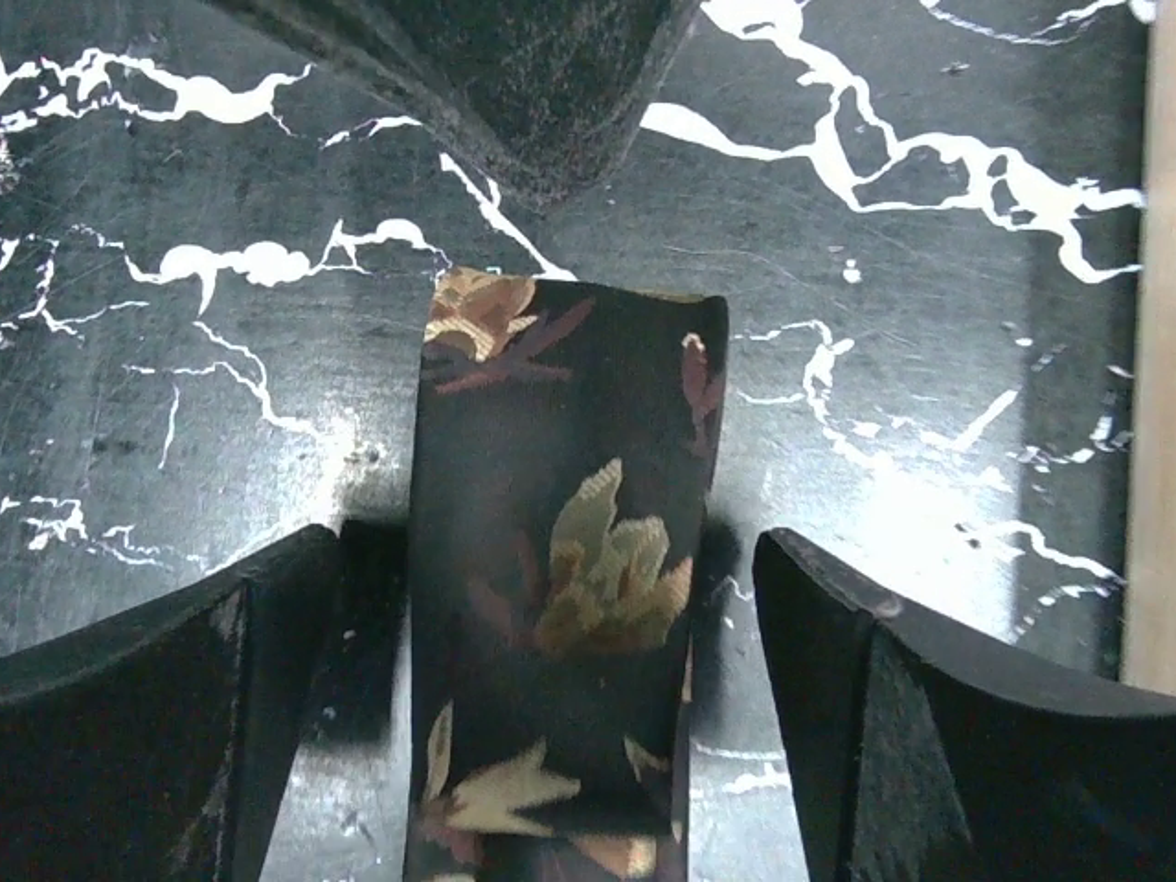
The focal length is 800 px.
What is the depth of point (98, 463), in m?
0.156
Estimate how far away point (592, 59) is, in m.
0.077
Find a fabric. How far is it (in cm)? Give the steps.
Position in the image: (568, 408)
Endpoints: (408, 572), (690, 595)
Size in pixels = √((690 - 408)² + (595 - 572)²) = 283 px
True size ≈ 4.1 cm
Depth = focal length · true size / size in pixels = 800 · 4.1 / 283 = 11.6 cm
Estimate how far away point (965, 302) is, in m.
0.165
